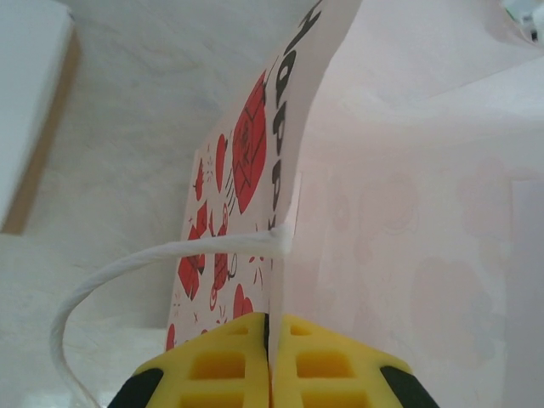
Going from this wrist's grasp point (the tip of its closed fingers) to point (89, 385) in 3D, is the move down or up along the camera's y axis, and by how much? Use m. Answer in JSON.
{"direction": "down", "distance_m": 0.141}

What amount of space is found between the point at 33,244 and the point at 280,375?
344mm

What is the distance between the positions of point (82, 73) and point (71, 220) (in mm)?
159

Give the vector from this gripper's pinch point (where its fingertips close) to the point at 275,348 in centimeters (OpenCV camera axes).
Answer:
(0.1, -0.6, -2.5)

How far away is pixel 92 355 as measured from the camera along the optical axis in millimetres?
326

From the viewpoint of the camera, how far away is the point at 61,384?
0.313 m

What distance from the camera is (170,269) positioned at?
14.40 inches

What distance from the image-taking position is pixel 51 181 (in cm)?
33.1

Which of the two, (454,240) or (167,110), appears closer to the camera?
(454,240)

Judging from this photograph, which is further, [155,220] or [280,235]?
[155,220]

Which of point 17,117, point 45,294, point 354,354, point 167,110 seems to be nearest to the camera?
point 354,354

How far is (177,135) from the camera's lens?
1.271 ft

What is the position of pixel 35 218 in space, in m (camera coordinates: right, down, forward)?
(-0.226, 0.013, 0.322)

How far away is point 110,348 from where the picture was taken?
1.092 ft

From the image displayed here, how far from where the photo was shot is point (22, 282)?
311 millimetres

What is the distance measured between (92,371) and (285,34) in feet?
1.544

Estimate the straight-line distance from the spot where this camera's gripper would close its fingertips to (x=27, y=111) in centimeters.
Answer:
29.6

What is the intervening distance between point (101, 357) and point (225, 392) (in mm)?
336

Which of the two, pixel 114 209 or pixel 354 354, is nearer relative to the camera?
pixel 354 354

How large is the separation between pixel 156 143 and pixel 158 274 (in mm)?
146

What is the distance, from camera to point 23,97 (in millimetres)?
277

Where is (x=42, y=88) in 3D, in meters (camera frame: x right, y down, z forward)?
(-0.192, -0.100, 0.283)

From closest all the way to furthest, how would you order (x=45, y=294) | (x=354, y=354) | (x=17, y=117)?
(x=354, y=354)
(x=17, y=117)
(x=45, y=294)

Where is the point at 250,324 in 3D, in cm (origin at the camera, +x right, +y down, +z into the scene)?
(-0.4, 2.9, 8.2)

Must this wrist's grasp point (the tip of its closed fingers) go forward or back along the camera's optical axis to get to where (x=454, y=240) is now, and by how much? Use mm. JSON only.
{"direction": "forward", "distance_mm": 203}

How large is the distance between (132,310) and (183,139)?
196 mm

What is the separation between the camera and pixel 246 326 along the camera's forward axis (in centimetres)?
8.0
